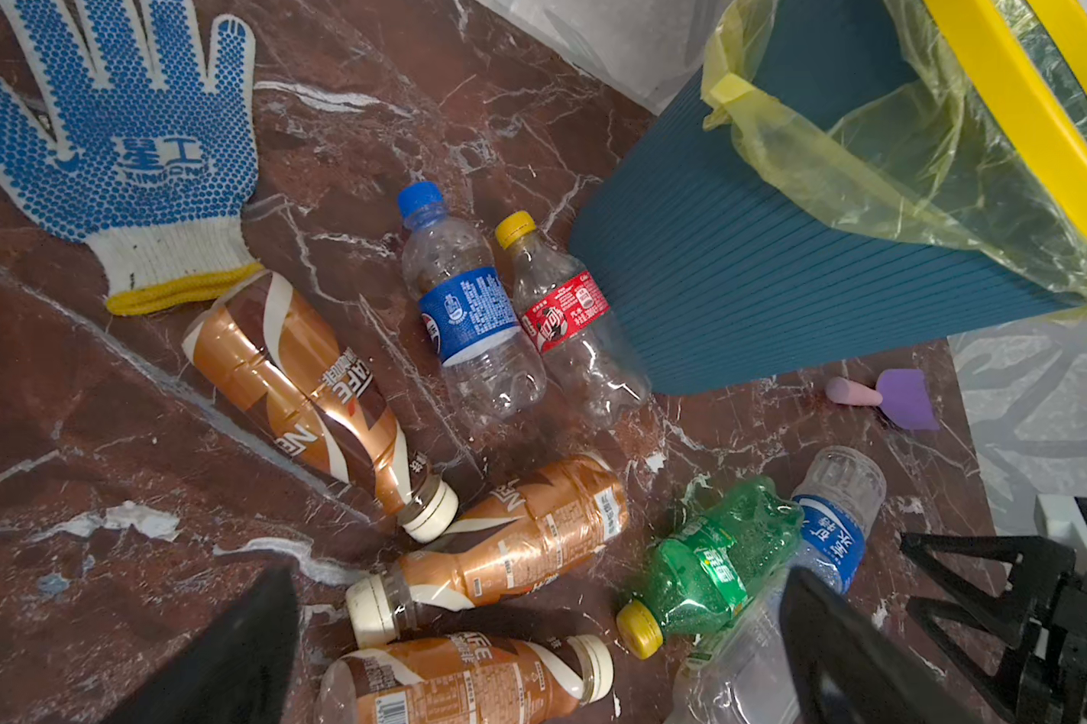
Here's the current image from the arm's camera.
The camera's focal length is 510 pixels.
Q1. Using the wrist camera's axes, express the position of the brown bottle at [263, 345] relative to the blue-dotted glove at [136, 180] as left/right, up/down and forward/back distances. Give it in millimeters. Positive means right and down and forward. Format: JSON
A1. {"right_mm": 99, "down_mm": 86, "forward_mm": -48}

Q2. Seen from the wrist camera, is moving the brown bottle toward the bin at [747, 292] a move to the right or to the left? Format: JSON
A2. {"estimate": "right"}

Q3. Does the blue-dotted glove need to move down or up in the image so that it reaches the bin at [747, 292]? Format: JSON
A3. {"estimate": "down"}

